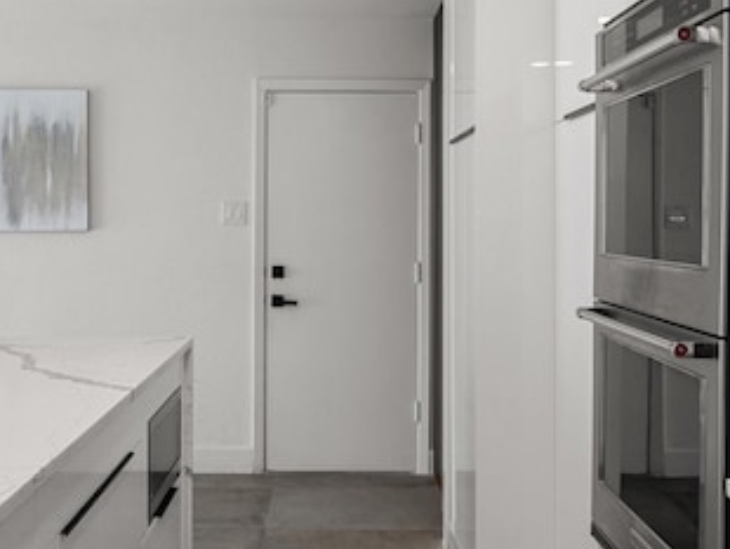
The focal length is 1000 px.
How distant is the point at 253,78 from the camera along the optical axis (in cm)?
508

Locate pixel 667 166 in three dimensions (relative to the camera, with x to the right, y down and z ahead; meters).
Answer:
(0.59, -0.21, 1.95)

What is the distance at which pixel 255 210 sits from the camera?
16.8 ft

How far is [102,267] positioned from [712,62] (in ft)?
12.9

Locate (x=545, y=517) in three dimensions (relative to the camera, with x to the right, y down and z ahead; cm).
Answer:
(54, 73, 307)

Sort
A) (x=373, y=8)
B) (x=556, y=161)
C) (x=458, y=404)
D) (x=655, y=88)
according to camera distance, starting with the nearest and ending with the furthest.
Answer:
(x=655, y=88), (x=556, y=161), (x=458, y=404), (x=373, y=8)

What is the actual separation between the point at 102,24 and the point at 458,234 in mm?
2349

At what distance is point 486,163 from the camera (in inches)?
119

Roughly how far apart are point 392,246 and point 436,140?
0.59m

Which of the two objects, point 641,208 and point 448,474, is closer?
point 641,208

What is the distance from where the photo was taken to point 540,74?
3.00 m

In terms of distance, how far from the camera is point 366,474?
16.9ft

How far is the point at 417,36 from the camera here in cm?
509

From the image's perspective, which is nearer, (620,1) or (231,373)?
(620,1)

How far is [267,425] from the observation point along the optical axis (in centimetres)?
520

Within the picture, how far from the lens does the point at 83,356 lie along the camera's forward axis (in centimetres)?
310

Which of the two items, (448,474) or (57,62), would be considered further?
(57,62)

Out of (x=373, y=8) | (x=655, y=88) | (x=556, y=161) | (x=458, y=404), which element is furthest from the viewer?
(x=373, y=8)

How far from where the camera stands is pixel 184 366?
3.62 m

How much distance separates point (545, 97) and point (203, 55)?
2.56 metres

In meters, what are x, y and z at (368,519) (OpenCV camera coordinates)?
(0.01, 1.06, 4.42)

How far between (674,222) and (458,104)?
74.7 inches

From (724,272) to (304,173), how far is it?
3.57 meters
